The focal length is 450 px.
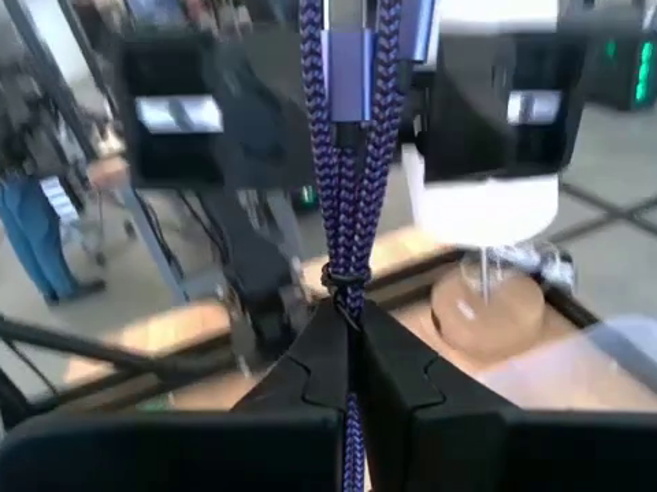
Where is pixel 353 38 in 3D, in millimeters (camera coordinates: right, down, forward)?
(4, -37, 79)

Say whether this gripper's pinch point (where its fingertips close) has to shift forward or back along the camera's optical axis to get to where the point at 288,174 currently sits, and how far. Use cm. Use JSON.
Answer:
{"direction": "forward", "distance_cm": 5.5}

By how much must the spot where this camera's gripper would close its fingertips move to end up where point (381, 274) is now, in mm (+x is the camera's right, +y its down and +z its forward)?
(78, 27, 604)

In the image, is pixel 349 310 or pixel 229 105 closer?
pixel 349 310

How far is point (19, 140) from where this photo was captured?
1.673 metres

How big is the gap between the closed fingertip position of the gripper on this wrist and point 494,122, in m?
0.065

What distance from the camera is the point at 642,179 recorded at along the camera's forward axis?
89.88 inches

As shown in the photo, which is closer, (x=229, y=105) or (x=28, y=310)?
(x=229, y=105)

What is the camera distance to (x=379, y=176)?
87 millimetres

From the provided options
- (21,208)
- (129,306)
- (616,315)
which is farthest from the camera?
(129,306)

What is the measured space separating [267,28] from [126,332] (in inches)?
28.62

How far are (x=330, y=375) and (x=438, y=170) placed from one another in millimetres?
114

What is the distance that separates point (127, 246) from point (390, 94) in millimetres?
3095

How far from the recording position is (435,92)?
0.160 m

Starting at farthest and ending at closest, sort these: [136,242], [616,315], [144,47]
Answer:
[136,242]
[616,315]
[144,47]

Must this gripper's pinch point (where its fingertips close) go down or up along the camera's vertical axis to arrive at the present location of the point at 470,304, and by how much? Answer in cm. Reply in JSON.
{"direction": "down", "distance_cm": 5.9}

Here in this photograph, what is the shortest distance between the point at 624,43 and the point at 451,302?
10.273 ft

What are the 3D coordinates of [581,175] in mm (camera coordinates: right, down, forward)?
(1366, -382, 2453)

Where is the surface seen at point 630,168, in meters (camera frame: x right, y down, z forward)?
(1.588, -0.408, 2.392)

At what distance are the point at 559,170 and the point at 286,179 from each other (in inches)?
4.73

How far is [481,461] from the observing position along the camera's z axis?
0.044 meters

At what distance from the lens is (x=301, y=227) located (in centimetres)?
267.1

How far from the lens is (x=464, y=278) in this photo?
628 mm

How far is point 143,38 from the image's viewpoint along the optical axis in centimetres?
15.5

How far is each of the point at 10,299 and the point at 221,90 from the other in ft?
10.257

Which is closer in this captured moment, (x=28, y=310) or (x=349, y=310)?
(x=349, y=310)

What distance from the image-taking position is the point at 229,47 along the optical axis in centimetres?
15.0
